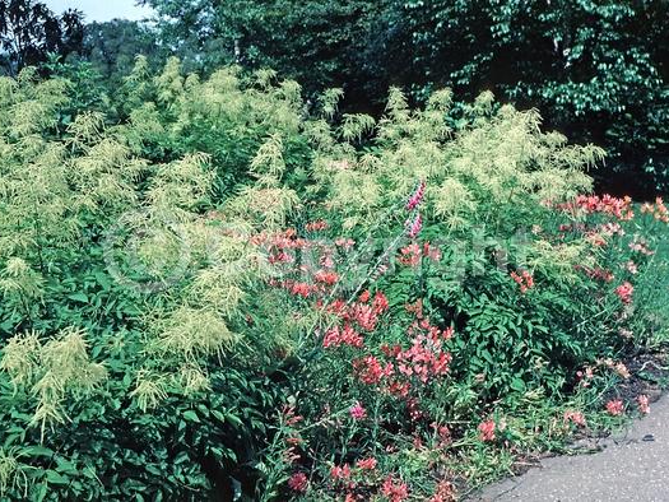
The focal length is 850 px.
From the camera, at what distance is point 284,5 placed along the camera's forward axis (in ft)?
52.6

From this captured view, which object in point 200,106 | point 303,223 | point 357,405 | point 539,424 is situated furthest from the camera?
point 200,106

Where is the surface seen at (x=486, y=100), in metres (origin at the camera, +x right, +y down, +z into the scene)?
(1.13, -1.12, 6.36)

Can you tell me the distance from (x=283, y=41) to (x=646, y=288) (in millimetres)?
11649

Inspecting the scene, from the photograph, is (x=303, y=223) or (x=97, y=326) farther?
(x=303, y=223)

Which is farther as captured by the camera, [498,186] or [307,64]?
[307,64]

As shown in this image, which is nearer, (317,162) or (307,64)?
(317,162)

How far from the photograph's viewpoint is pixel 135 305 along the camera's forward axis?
314 cm

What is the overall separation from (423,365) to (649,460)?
1.18 meters

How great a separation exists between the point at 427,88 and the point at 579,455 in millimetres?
8244

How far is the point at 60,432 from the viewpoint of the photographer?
2588 mm

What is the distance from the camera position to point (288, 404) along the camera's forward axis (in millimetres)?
3464

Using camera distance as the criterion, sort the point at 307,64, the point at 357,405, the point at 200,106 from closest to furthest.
the point at 357,405
the point at 200,106
the point at 307,64

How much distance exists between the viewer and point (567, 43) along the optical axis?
35.7 feet

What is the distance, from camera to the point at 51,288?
3.14 metres

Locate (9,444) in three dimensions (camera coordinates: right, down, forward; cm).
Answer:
(-97, 58, 254)

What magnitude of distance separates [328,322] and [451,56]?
8.80 m

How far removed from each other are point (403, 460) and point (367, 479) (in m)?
0.25

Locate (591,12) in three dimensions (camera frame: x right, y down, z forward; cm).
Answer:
(310, -287, 1030)

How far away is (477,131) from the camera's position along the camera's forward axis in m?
5.58

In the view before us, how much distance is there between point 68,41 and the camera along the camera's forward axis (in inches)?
403

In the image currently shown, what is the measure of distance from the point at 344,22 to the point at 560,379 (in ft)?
43.2

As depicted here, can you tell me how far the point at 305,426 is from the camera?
359 cm
